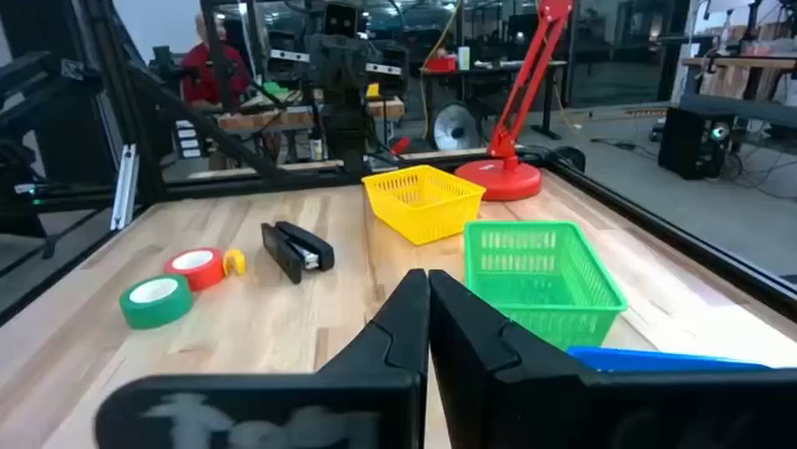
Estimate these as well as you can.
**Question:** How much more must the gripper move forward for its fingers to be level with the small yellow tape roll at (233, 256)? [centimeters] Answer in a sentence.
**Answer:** For the fingertips to be even with the small yellow tape roll at (233, 256), the arm must advance 33.5 centimeters.

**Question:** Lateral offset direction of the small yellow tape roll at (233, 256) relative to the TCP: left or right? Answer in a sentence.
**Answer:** The side of the gripper that the small yellow tape roll at (233, 256) is on is the left.

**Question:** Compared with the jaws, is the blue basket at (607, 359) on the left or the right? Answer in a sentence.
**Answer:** The blue basket at (607, 359) is positioned to the gripper's right.

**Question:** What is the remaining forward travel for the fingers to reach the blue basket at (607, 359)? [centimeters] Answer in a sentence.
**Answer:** The forward distance from the fingertips along the tool axis to the blue basket at (607, 359) is 11.7 centimeters.

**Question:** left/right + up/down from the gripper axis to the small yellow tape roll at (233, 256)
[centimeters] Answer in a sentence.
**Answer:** The gripper should go 20.1 centimeters to the left and 14.6 centimeters down.

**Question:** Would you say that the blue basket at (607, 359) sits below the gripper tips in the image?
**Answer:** Yes.

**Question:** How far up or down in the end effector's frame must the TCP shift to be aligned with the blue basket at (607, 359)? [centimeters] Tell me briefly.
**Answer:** The gripper should go 11.7 centimeters down.

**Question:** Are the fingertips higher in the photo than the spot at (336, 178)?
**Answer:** No.

